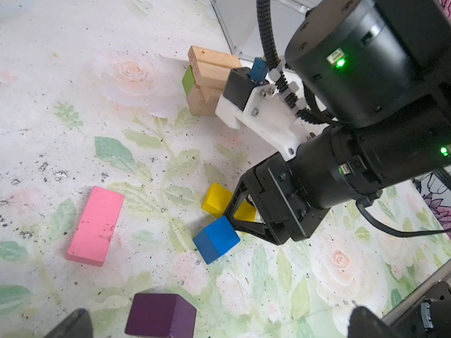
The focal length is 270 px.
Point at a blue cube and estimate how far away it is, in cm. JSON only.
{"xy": [215, 238], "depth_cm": 25.7}
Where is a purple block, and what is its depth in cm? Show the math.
Position in the image: (159, 322)
Opposite edges: (130, 309), (195, 323)
Span in pixels = √((195 - 130)² + (323 - 309)²) = 66 px
Actual span ≈ 5.5 cm
Depth = focal length × actual span / span in pixels = 270 × 5.5 / 66 = 22.5 cm
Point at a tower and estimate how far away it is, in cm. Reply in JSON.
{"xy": [209, 76], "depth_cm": 32.9}
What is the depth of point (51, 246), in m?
0.218
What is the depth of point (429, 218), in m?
0.548
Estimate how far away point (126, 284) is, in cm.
22.9
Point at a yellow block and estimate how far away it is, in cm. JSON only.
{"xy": [216, 199], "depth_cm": 30.0}
